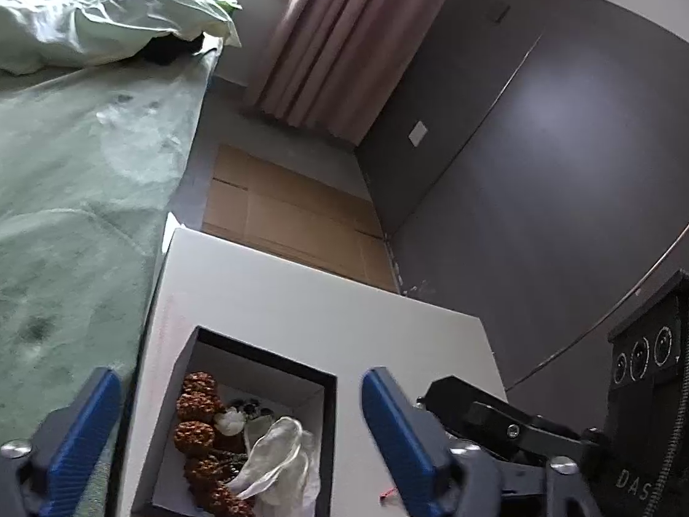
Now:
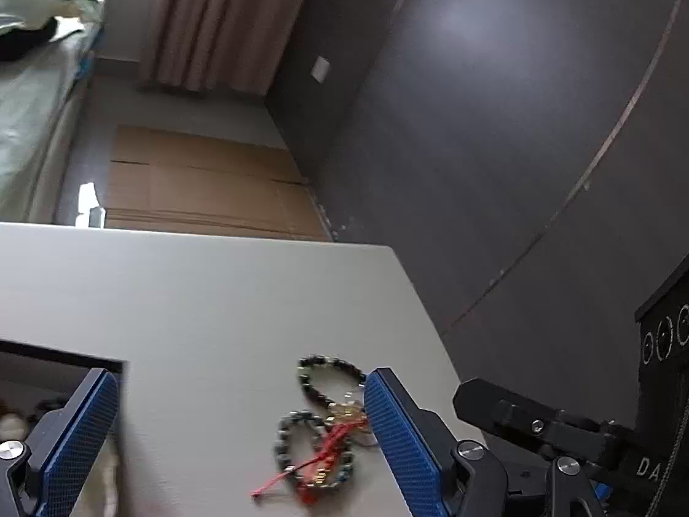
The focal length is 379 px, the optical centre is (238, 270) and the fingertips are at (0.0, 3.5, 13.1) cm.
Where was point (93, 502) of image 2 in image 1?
[300, 486]
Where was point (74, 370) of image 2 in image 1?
[286, 378]
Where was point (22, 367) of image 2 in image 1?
[238, 370]
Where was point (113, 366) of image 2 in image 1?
[328, 380]
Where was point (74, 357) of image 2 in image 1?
[296, 366]
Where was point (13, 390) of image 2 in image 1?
[222, 388]
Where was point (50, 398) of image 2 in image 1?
[245, 399]
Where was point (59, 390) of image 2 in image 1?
[258, 392]
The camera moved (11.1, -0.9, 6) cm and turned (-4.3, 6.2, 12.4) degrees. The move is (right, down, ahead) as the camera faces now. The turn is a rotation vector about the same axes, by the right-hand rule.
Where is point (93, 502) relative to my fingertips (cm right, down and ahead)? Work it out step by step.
Same point in image 1: (300, 486)
Lens distortion: too large to triangulate
Depth ≈ 15.0 cm
Right of the camera ≈ -7.1 cm
Down from the camera ≈ 11.4 cm
Offset = (right, down, depth) − fingertips = (-7.1, 11.4, 15.0) − (0.0, 3.5, 13.1) = (-7.1, 7.9, 1.9) cm
Between the fingers? no
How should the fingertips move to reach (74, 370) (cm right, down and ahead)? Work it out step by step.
Same point in image 1: (286, 378)
Lens distortion: too large to triangulate
Depth ≈ 19.1 cm
Right of the camera ≈ -9.1 cm
Down from the camera ≈ 5.6 cm
Offset = (right, down, depth) − fingertips = (-9.1, 5.6, 19.1) − (0.0, 3.5, 13.1) = (-9.1, 2.1, 6.0) cm
Between the fingers? no
